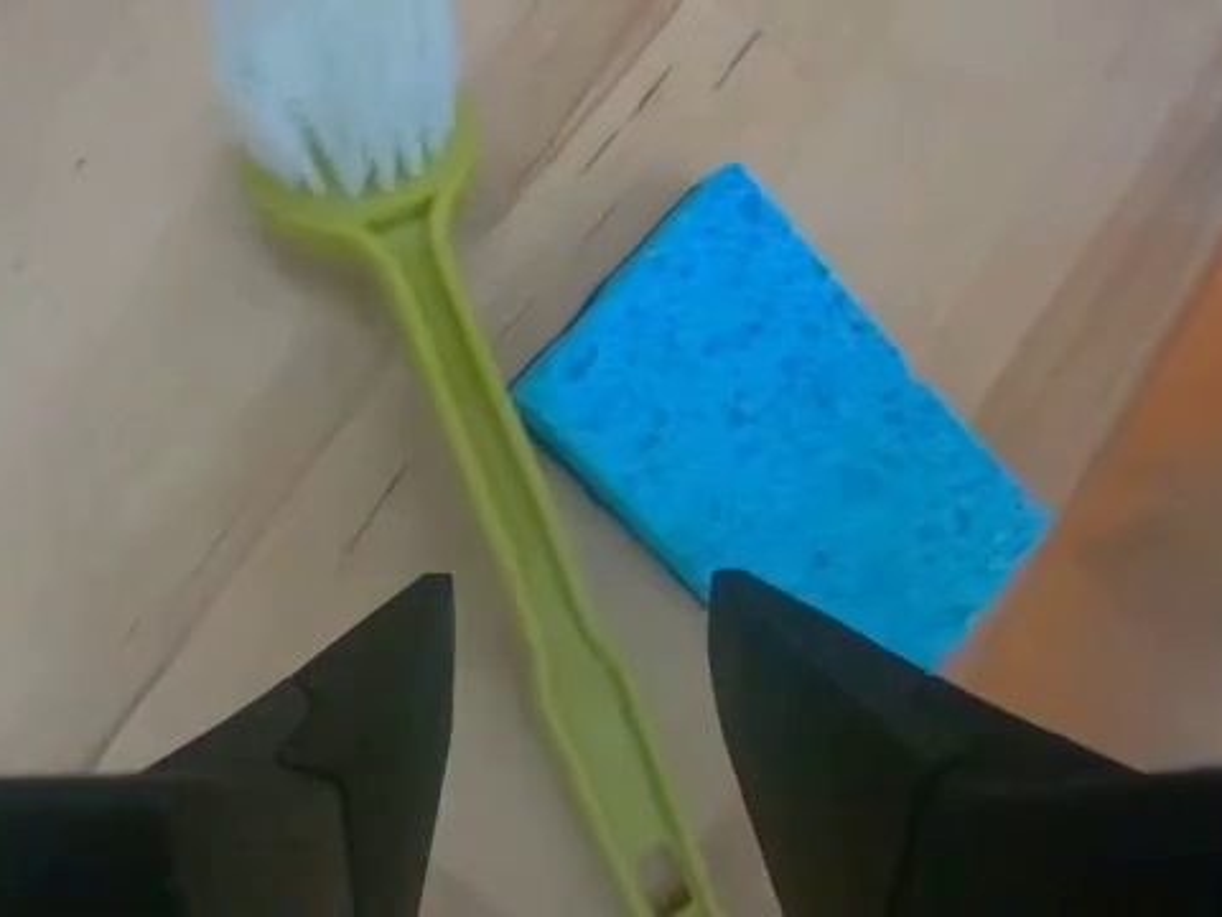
From the camera's point of view, which is nearer: the brush near (x=339, y=67) or the blue sponge near (x=724, y=396)?
(A) the brush (B) the blue sponge
Answer:
A
Does the blue sponge near (x=724, y=396) fit in 30 millimetres of space side to side?
(A) No (B) Yes
Answer:
A
